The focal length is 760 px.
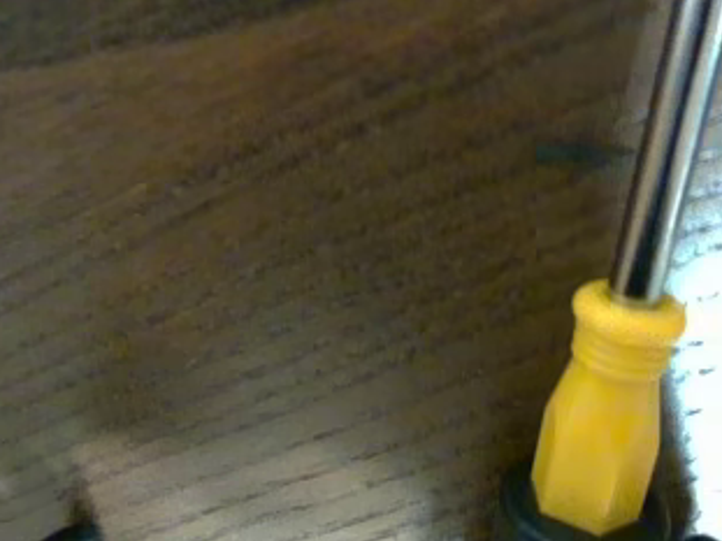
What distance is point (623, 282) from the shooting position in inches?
2.74

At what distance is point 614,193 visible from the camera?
0.246 feet

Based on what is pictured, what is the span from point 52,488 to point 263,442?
2.7 centimetres

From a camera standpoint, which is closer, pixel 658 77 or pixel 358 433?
pixel 658 77

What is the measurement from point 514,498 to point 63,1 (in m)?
0.065

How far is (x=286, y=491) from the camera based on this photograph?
0.300ft

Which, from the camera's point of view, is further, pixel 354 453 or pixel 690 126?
pixel 354 453

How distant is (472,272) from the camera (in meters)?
0.079

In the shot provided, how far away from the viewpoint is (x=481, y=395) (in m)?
0.085

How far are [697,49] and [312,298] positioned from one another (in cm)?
4.4

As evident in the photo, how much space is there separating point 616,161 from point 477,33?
0.061 ft

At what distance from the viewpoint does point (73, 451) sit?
0.090 meters

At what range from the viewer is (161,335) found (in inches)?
3.26

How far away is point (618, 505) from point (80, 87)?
66mm

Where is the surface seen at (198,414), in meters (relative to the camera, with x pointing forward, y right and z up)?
(0.087, -0.019, -0.017)

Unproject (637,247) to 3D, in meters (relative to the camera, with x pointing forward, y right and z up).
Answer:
(0.069, 0.026, 0.002)

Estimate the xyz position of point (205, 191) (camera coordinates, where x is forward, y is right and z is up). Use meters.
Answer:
(0.076, -0.015, 0.008)

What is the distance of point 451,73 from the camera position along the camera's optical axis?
2.78 inches

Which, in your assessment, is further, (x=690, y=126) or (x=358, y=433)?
(x=358, y=433)

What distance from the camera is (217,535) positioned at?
0.310 ft

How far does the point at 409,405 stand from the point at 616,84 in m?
0.041
